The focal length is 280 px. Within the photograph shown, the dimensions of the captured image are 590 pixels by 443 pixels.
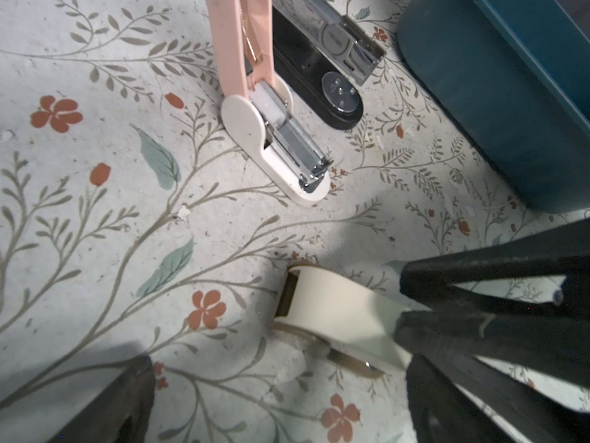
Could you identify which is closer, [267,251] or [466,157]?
[267,251]

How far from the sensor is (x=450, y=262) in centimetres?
10.8

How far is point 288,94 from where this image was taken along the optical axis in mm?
136

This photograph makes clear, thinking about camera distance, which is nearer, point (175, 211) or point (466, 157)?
point (175, 211)

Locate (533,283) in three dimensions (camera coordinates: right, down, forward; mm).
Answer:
(183, 44, 228)

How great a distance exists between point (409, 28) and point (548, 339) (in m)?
0.234

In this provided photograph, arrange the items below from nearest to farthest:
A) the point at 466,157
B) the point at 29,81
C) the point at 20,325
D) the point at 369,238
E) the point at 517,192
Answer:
the point at 20,325
the point at 29,81
the point at 369,238
the point at 466,157
the point at 517,192

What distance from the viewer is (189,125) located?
0.133 m

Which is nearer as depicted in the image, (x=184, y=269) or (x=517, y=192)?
(x=184, y=269)

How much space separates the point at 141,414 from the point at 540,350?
0.114 metres

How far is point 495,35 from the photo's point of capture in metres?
0.190

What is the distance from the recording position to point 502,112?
0.718 feet

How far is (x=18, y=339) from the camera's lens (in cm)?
8.4

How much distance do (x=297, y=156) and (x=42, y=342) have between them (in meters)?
0.117

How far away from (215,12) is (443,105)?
214 mm

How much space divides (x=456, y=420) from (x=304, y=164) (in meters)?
0.104

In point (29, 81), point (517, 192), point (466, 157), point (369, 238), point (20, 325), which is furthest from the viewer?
point (517, 192)

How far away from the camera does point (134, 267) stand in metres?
0.105

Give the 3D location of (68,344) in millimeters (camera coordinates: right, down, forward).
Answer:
(-75, 38, 90)

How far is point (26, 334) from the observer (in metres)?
0.086

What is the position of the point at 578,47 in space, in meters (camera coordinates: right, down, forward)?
(0.276, -0.159, 0.283)

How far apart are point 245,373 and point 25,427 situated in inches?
2.71

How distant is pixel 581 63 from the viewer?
29.0cm
